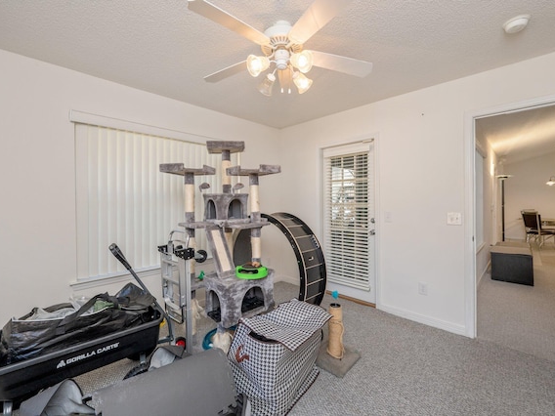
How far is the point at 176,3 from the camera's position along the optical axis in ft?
4.96

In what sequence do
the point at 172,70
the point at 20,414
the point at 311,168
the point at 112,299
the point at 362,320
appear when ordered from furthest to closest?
1. the point at 311,168
2. the point at 362,320
3. the point at 172,70
4. the point at 112,299
5. the point at 20,414

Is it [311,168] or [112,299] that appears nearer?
[112,299]

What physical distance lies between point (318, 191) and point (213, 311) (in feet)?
7.12

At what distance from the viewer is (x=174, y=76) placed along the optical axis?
7.94ft

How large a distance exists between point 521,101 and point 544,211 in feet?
26.3

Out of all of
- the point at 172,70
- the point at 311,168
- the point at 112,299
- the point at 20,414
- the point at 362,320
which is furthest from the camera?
the point at 311,168

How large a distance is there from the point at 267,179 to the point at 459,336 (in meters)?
2.99

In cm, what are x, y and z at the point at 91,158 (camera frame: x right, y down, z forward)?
(-176, -47, 248)

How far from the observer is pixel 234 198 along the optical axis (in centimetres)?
239

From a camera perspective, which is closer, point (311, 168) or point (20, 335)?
point (20, 335)

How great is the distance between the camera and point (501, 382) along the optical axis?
1776mm

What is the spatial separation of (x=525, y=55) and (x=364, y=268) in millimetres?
2536

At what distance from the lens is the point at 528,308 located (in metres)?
2.97

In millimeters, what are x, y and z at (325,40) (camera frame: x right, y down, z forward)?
(352, -1207, 1833)

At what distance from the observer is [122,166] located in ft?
8.76

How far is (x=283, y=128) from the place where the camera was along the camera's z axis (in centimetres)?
414

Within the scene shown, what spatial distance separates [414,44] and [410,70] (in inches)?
17.2

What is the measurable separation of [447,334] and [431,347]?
1.15 feet

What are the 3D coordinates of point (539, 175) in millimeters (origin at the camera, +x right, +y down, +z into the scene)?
(7840, -977, 7416)

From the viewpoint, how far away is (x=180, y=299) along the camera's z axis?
208 centimetres

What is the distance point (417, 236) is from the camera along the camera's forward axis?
2.75 meters

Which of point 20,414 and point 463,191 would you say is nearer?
point 20,414
